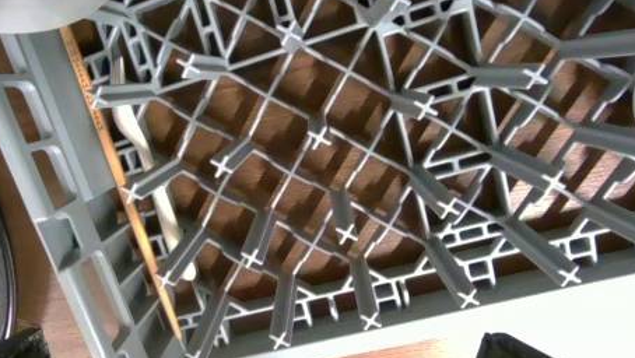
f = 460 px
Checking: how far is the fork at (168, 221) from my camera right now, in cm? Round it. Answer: 31 centimetres.
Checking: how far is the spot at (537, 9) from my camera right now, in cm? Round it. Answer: 30 centimetres.
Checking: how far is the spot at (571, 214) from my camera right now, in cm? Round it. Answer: 33 centimetres.
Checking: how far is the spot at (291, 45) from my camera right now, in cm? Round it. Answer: 29 centimetres.
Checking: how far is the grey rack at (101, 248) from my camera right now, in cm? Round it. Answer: 28 centimetres.
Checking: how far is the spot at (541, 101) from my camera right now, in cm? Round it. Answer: 29 centimetres.
